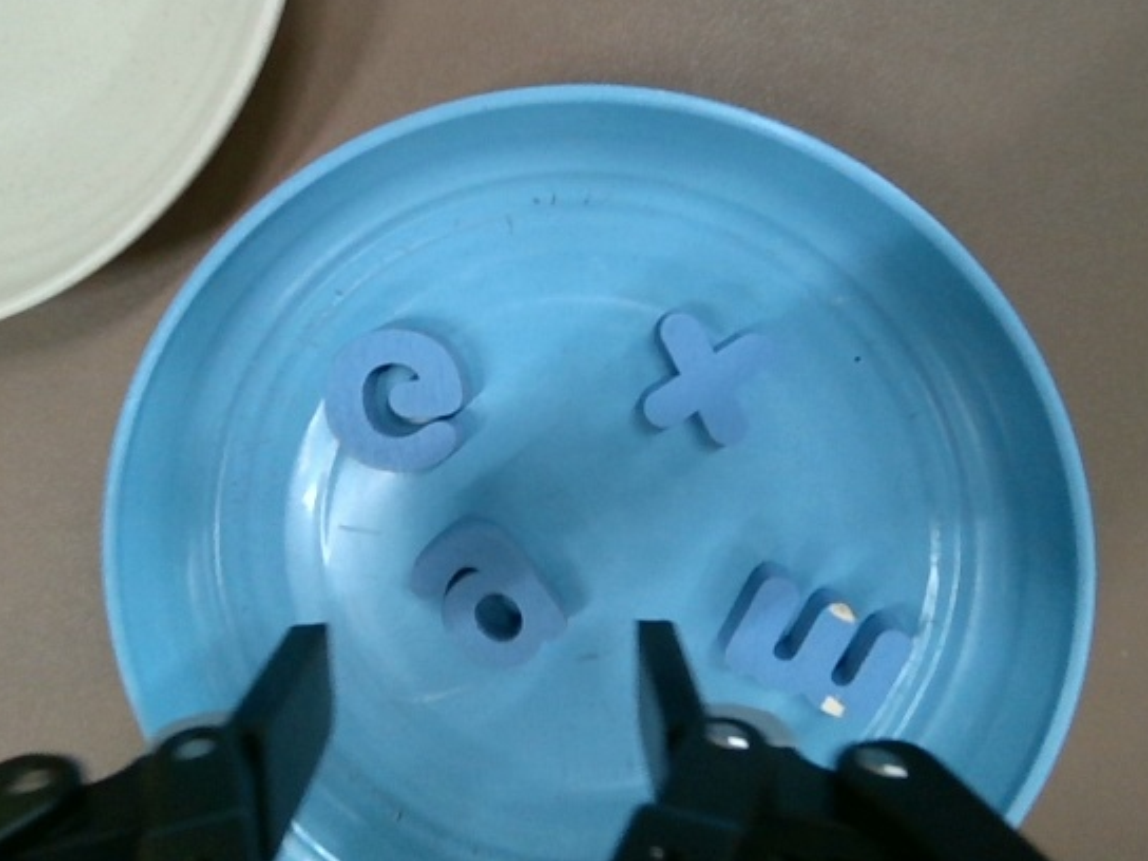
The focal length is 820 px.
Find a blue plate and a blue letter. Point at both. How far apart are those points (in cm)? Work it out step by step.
Blue plate: at (952, 357), depth ≈ 16.2 cm
Blue letter: at (486, 589), depth ≈ 18.6 cm
Gap in the image plane ≈ 10.8 cm
Depth gap = 18.6 - 16.2 = 2.4 cm
Straight-line distance = √(gap in the image plane² + depth gap²) = √(10.8² + 2.4²) = 11.1 cm
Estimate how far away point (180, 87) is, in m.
0.18
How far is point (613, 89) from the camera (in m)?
0.15
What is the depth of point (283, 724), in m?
0.13
